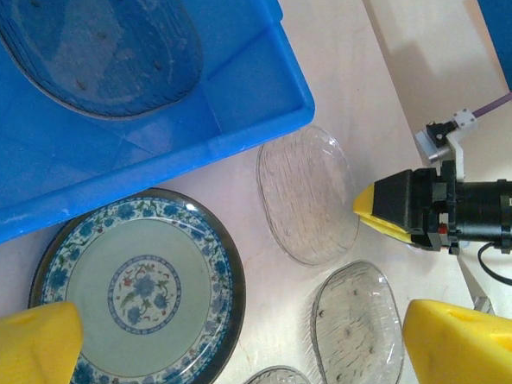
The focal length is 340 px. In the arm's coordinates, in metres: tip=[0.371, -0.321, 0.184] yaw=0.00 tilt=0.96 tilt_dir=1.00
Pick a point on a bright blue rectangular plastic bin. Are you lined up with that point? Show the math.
Bright blue rectangular plastic bin: at (41, 164)
Spot straight below the gripper: (90, 309)
Error right in the image ≈ -0.041 m
Error up in the image ≈ 0.087 m
Image right, in the arm's axes = (cos(yaw), sin(yaw)) = (cos(0.00), sin(0.00)) = (1.000, 0.000)
Image up, in the arm's axes = (-sin(yaw), cos(yaw)) = (0.000, 1.000)
Move = error right × image right + error up × image up = -0.041 × (1.000, 0.000) + 0.087 × (0.000, 1.000) = (-0.041, 0.087) m
Target = tip + move = (0.371, -0.321) + (-0.041, 0.087) = (0.330, -0.234) m
Distance to move = √((-0.041)² + 0.087²) = 0.096 m
Lined up (within 0.02 m)? 0.096 ≥ 0.02, so no
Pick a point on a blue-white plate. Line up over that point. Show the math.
Blue-white plate: at (148, 267)
Spot straight below the gripper: (90, 309)
Error right in the image ≈ 0.037 m
Error up in the image ≈ 0.027 m
Image right, in the arm's axes = (cos(yaw), sin(yaw)) = (cos(0.00), sin(0.00)) = (1.000, 0.000)
Image up, in the arm's axes = (-sin(yaw), cos(yaw)) = (0.000, 1.000)
Move = error right × image right + error up × image up = 0.037 × (1.000, 0.000) + 0.027 × (0.000, 1.000) = (0.037, 0.027) m
Target = tip + move = (0.371, -0.321) + (0.037, 0.027) = (0.408, -0.294) m
Distance to move = √(0.037² + 0.027²) = 0.046 m
Lined up before moving (within 0.02 m)? 0.046 ≥ 0.02, so no
